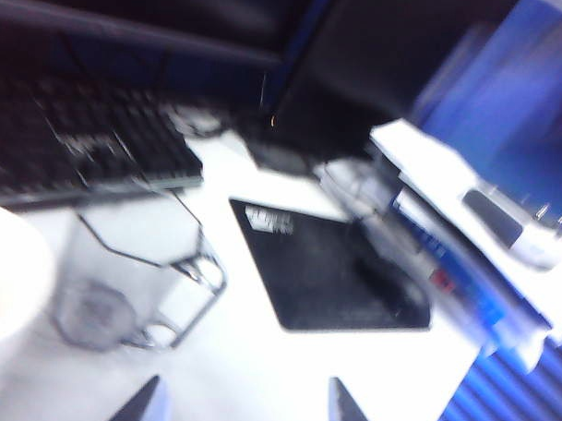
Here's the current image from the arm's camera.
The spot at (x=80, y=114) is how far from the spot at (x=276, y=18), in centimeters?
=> 28.7
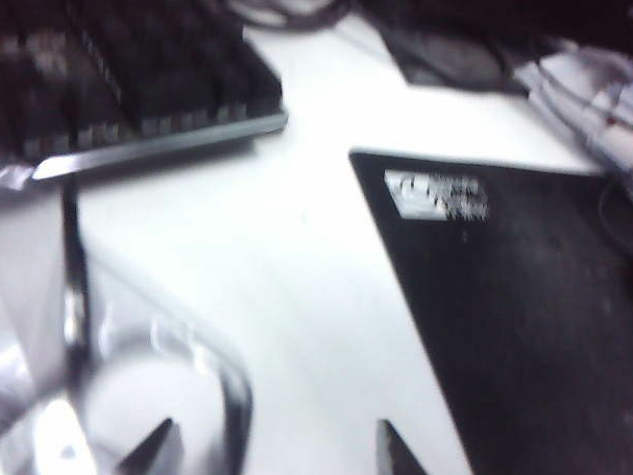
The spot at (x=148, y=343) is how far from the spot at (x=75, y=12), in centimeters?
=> 14.9
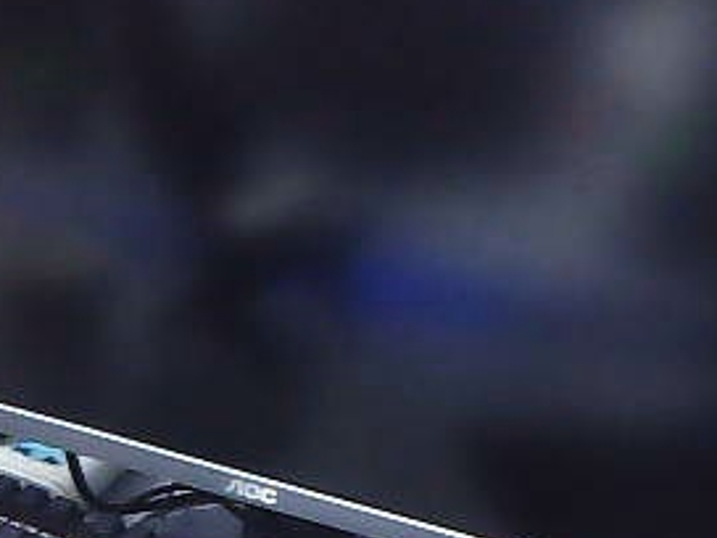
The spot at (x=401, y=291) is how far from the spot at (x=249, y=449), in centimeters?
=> 11.5
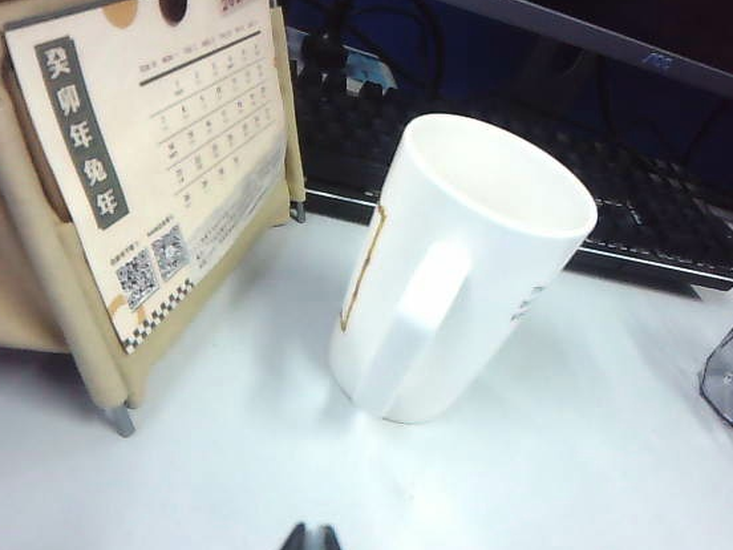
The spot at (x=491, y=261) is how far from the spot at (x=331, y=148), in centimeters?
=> 21.1
